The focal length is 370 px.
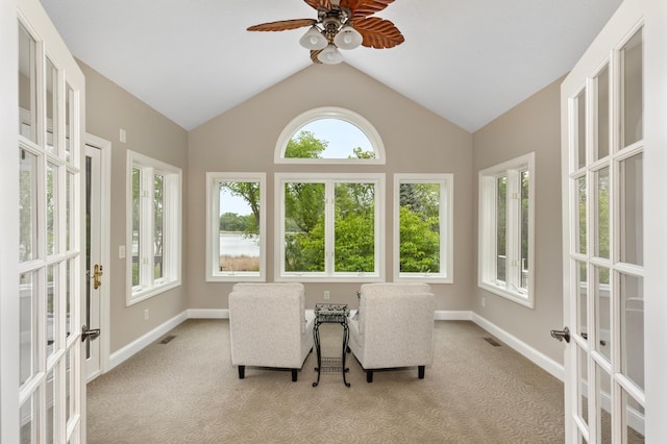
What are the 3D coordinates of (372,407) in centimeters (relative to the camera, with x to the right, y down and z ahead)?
(29, 137, 273)

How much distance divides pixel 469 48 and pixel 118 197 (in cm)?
366

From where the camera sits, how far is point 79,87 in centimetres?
149

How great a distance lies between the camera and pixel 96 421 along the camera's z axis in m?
2.51

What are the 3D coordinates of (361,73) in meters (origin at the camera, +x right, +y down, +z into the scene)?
(0.39, -2.12, 5.24)

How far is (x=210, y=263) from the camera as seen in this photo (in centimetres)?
528

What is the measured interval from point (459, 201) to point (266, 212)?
2763mm

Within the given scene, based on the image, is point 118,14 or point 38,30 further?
point 118,14

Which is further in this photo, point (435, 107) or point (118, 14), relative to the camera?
point (435, 107)

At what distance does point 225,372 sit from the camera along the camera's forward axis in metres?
3.37

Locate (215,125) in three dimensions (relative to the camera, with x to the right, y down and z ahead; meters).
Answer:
(-1.69, -1.38, 5.25)

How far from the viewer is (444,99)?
4680 mm

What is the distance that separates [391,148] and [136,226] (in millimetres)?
3432

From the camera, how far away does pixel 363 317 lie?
3029mm

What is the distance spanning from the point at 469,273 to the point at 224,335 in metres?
3.43

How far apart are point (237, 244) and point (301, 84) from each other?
2485 millimetres

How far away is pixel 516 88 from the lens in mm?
3762

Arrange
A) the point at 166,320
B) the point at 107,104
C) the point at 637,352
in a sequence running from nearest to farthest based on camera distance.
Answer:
the point at 637,352 < the point at 107,104 < the point at 166,320

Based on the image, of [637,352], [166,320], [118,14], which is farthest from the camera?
[166,320]

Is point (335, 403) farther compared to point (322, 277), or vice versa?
point (322, 277)

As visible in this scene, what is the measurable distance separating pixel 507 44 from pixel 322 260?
3.46 m

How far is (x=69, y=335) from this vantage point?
1.39 metres

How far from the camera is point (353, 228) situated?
17.6 feet
